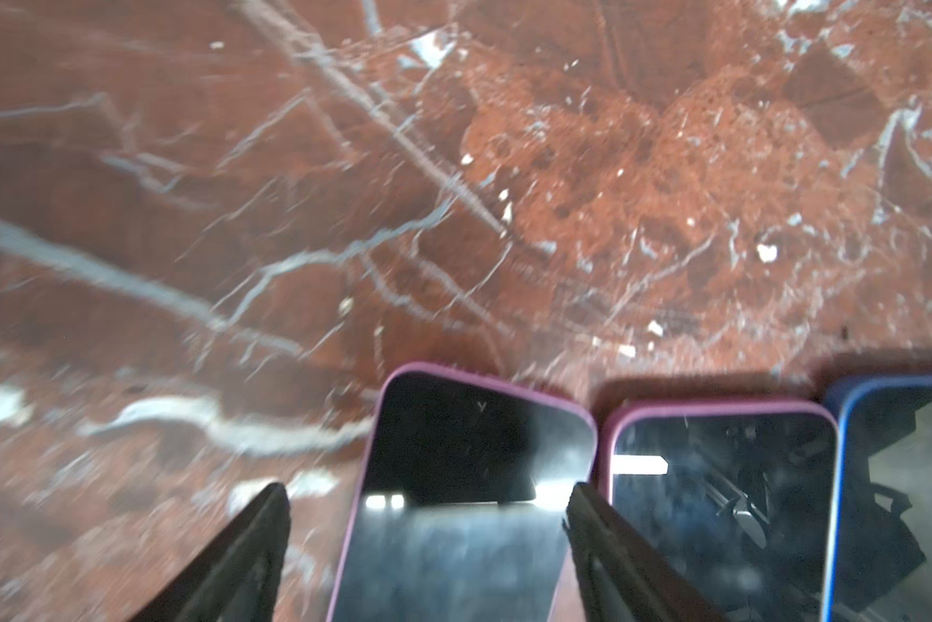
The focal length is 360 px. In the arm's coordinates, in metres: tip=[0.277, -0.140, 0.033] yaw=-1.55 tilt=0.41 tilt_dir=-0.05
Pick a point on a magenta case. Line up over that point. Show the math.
Magenta case: at (417, 367)
Where the gripper would land: (426, 463)
Error right in the picture ≈ -0.002 m
Error up in the picture ≈ 0.029 m
Picture right, in the arm's axes = (cos(yaw), sin(yaw)) = (cos(-1.55), sin(-1.55)) = (0.021, -1.000)
Picture up, in the arm's axes = (-sin(yaw), cos(yaw)) = (1.000, 0.021)
Move = error right × picture right + error up × picture up = -0.002 × (0.021, -1.000) + 0.029 × (1.000, 0.021) = (0.029, 0.003) m
New position = tip + move = (0.277, -0.140) + (0.029, 0.003) = (0.306, -0.137) m
Length of the move = √(0.029² + 0.003²) = 0.029 m
Lined up to begin with (within 0.02 m)? 0.029 ≥ 0.02, so no
